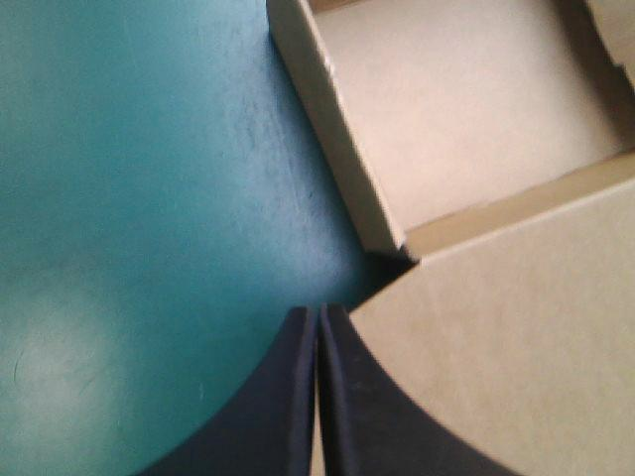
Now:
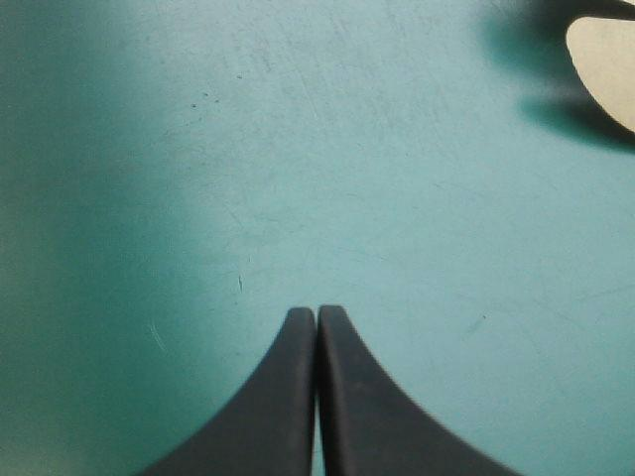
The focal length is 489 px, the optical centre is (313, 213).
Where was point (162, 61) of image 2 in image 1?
[138, 129]
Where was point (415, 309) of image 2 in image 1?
hidden
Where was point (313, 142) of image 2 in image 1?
[289, 245]
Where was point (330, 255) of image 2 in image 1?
hidden
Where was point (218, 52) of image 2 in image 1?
[201, 118]
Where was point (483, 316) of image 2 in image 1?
hidden
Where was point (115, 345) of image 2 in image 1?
[88, 450]
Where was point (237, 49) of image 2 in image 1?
[222, 115]
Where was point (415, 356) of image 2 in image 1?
out of view
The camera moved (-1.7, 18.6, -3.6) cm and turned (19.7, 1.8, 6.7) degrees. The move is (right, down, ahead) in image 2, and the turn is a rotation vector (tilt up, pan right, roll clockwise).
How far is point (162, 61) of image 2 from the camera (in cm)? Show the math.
In image 1: (138, 129)
Lens distortion: small
Corrected for the turn = (138, 129) rotated by (-19.7, -1.8, -6.7) degrees = (120, 321)
Disparity in y = 321 - 61 = 260 px
Pixels from centre = 321 - 213 = 108 px
Depth = (focal length · move down - pixels from centre · move ahead) / disparity = (489 · 18.6 - 108 · (-3.6)) / 260 = (9095.4 - (-388.8)) / 260 = 9484.2 / 260 = 36.5 cm
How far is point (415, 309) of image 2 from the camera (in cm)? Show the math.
In image 1: hidden, so can't triangulate
Estimated depth ≈ 29.3 cm
